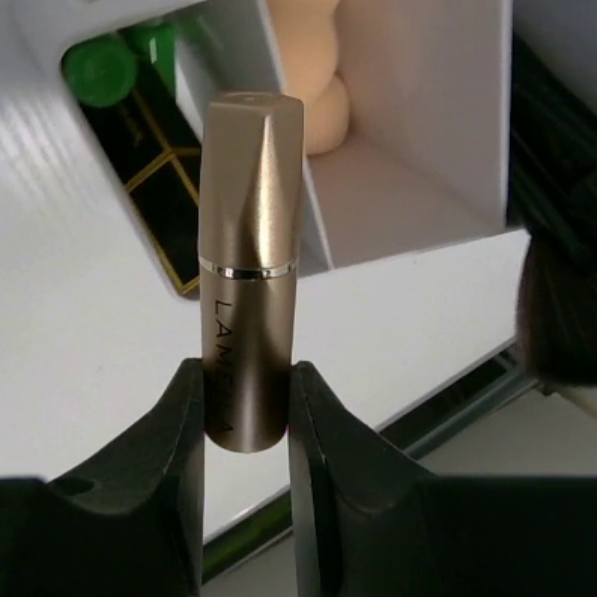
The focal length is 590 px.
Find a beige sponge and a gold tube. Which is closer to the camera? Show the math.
Beige sponge: at (316, 54), depth ≈ 17.1 cm
Gold tube: at (251, 220), depth ≈ 11.9 cm
Depths: 11.9 < 17.1
Closer to the camera: gold tube
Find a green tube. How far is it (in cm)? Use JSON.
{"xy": [101, 69], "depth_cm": 14.3}
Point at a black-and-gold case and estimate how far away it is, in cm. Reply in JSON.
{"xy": [161, 167], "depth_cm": 17.8}
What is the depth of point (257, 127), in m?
0.112
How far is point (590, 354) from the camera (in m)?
0.151
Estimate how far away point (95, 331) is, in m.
0.273
